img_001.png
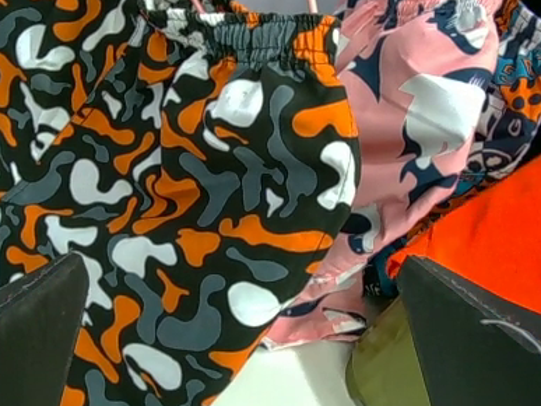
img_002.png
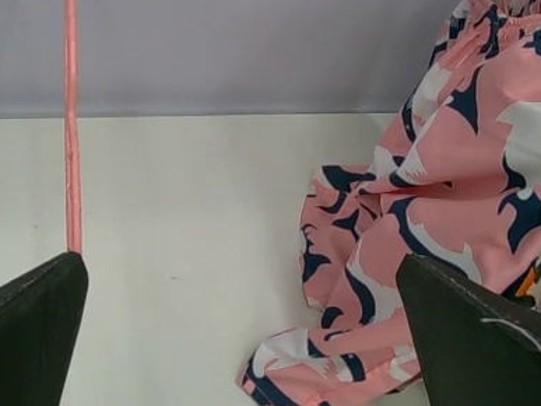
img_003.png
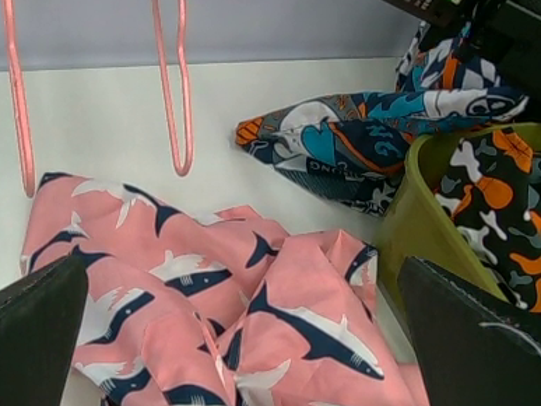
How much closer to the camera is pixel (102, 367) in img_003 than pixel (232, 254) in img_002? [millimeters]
214 millimetres
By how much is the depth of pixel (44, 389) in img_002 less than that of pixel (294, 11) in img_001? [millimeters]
713 millimetres
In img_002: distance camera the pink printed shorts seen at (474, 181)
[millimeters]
about 403 millimetres
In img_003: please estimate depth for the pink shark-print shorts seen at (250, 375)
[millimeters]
about 508 millimetres
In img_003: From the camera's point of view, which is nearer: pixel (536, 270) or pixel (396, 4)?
pixel (396, 4)
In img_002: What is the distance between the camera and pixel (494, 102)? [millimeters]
about 389 millimetres
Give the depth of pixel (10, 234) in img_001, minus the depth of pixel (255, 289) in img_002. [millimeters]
-165 millimetres
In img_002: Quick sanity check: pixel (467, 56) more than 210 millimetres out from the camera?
yes
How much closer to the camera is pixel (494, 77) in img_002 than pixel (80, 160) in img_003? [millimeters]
260 millimetres
